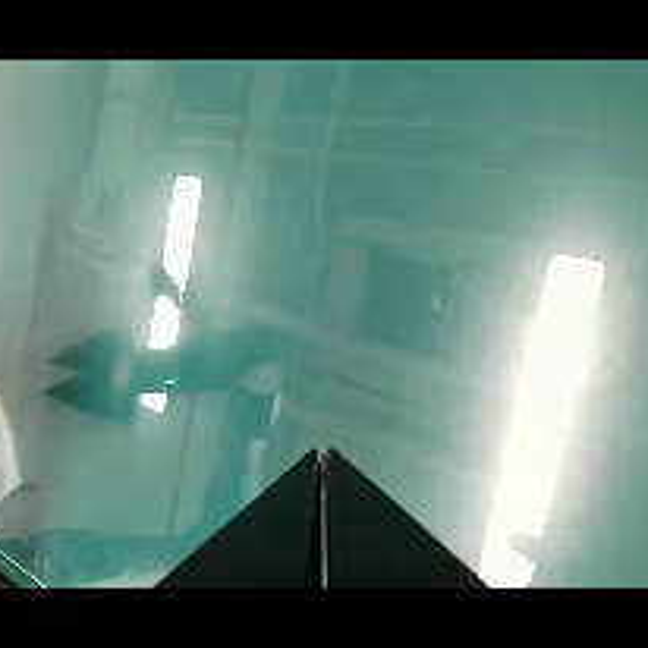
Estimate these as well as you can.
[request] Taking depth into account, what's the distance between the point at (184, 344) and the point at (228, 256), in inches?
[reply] Best guess: 3.0 in.
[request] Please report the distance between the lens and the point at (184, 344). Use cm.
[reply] Depth: 51.5 cm.
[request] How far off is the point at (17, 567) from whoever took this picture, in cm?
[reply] About 65.6 cm.
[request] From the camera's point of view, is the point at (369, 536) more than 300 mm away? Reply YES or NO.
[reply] NO
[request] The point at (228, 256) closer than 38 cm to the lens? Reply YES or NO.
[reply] NO
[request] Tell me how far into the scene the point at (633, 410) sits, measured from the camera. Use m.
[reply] The depth is 0.331 m.
